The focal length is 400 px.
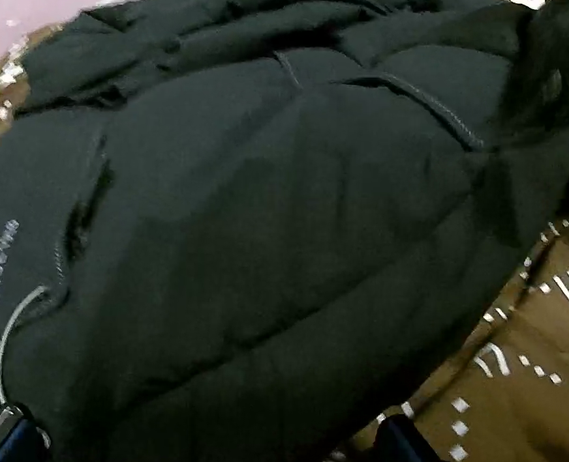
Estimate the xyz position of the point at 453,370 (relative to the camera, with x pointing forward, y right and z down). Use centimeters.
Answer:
(14.1, 6.9, 5.1)

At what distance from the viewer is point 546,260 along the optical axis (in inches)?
7.63

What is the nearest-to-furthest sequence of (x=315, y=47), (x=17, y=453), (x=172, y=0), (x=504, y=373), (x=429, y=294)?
(x=17, y=453)
(x=429, y=294)
(x=504, y=373)
(x=315, y=47)
(x=172, y=0)

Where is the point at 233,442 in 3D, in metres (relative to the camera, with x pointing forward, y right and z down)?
(0.091, -0.012, 0.053)

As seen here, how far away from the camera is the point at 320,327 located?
106mm

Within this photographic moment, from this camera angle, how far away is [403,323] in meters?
0.107

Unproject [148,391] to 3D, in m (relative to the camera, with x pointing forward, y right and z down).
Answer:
(0.096, -0.036, 0.043)

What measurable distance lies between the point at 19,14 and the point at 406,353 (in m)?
1.448

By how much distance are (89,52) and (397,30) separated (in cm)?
28.2

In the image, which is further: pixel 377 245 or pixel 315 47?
pixel 315 47

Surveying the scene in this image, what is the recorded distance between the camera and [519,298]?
181 millimetres

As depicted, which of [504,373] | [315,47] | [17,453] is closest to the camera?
[17,453]

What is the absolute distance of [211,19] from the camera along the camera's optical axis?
1.028 feet

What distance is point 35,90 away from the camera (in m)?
0.319

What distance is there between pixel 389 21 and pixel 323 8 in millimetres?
59

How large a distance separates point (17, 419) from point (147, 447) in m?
0.036

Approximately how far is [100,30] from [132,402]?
504mm

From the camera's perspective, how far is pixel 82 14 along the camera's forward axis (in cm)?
46.2

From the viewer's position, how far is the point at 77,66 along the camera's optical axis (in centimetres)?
32.1

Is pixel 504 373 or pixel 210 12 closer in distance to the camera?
pixel 504 373

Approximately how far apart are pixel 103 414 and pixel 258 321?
0.050 m

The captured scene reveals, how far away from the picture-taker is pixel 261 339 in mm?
105

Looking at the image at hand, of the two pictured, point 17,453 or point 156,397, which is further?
point 156,397
